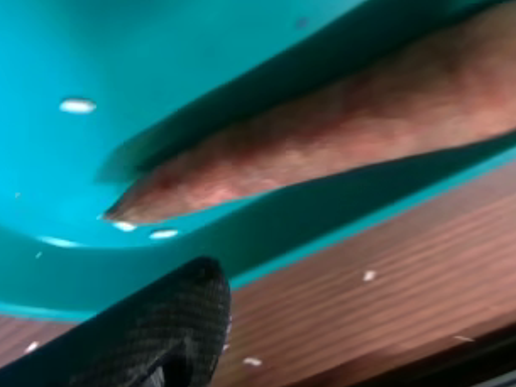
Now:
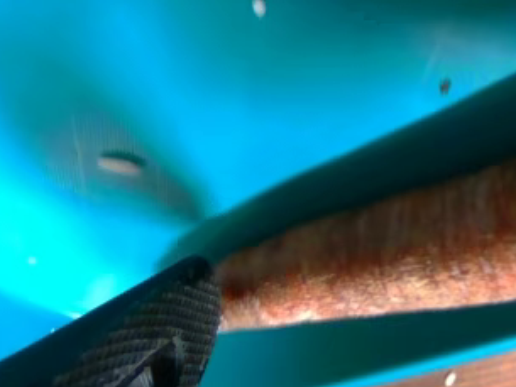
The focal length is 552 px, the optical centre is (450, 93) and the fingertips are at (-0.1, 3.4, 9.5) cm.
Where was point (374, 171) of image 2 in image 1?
[264, 90]
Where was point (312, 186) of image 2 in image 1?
[219, 104]
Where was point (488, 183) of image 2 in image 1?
[338, 86]
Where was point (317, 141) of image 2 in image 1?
[210, 66]
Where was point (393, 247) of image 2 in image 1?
[278, 133]
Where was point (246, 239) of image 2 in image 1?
[170, 144]
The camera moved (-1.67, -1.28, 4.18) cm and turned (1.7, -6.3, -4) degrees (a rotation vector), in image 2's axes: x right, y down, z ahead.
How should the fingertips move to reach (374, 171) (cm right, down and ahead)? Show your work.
Same point in image 1: (264, 90)
Lens distortion: small
With the camera's turn undone = (264, 90) rotated by (-1.7, 6.3, 4) degrees = (329, 96)
Shift in y = 96 - 171 = -75 px
Pixels from centre = 96 - 93 = 3 px
Depth = (focal length * move down - pixels from centre * move ahead) / shift = (552 * (-1.28) - 3 * 4.18) / (-75) = (-706.56 - 12.54) / (-75) = -719.1 / (-75) = 9.6 cm
Right of the camera = (x - centre x) * depth / focal length = (374 - 450) * 9.6 / 552 = -1.3 cm
Down from the camera = (y - centre y) * depth / focal length = (171 - 93) * 9.6 / 552 = 1.4 cm
Offset = (right, down, depth) - fingertips = (-1.3, 1.4, 9.6) - (-0.1, 3.4, 9.5) = (-1.2, -2.0, 0.1) cm
Between the fingers? maybe
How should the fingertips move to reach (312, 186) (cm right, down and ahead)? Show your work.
Same point in image 1: (219, 104)
Lens distortion: small
With the camera's turn undone = (219, 104) rotated by (-1.7, 6.3, 4) degrees = (287, 106)
Shift in y = 106 - 186 = -80 px
Pixels from centre = 106 - 93 = 13 px
Depth = (focal length * move down - pixels from centre * move ahead) / shift = (552 * (-1.28) - 13 * 4.18) / (-80) = (-706.56 - 54.34) / (-80) = -760.9 / (-80) = 9.5 cm
Right of the camera = (x - centre x) * depth / focal length = (312 - 450) * 9.5 / 552 = -2.4 cm
Down from the camera = (y - centre y) * depth / focal length = (186 - 93) * 9.5 / 552 = 1.6 cm
Offset = (right, down, depth) - fingertips = (-2.4, 1.6, 9.5) - (-0.1, 3.4, 9.5) = (-2.3, -1.8, 0.0) cm
Between the fingers? maybe
